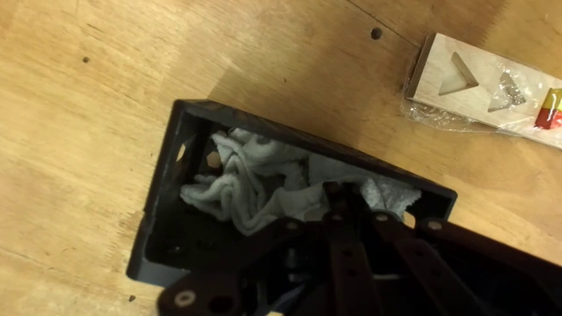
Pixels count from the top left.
additional distance point (285, 77) beyond point (215, 205)	5.4 cm
nearer the camera, point (184, 243) or the grey-white towel at (237, 193)	point (184, 243)
point (40, 106) observed depth	24.0 cm
